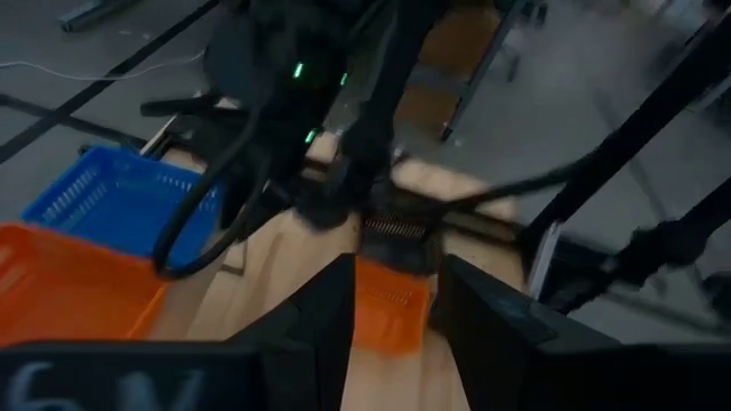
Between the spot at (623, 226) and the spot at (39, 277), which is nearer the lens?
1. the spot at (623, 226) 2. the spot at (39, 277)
2.
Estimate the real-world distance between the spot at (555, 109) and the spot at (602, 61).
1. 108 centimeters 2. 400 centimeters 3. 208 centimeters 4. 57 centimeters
3.
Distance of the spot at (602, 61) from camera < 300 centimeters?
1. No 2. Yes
1.
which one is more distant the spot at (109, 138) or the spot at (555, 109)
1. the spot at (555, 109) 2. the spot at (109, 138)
1.
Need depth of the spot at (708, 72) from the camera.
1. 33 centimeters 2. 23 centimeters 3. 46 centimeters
3.
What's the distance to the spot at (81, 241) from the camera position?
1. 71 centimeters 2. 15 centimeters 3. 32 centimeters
3.
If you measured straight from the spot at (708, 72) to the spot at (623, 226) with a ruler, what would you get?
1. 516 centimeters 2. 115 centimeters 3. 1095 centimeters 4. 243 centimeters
4.
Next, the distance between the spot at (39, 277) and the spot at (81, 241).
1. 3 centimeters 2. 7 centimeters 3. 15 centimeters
2.
